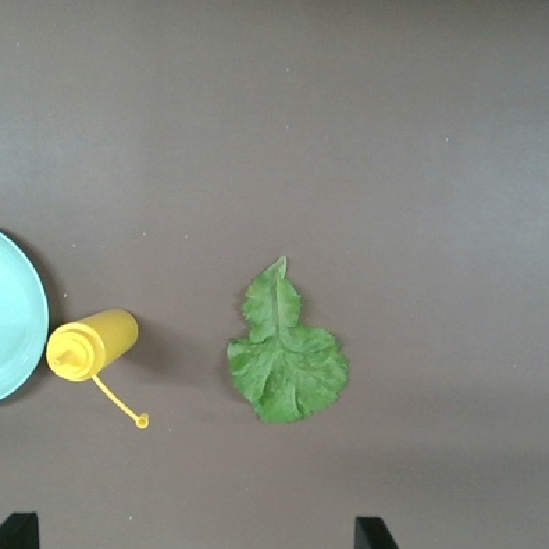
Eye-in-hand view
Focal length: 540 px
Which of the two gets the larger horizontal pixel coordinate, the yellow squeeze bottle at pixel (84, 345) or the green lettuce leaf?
the green lettuce leaf
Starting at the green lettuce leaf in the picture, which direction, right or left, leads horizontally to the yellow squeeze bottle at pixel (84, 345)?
left
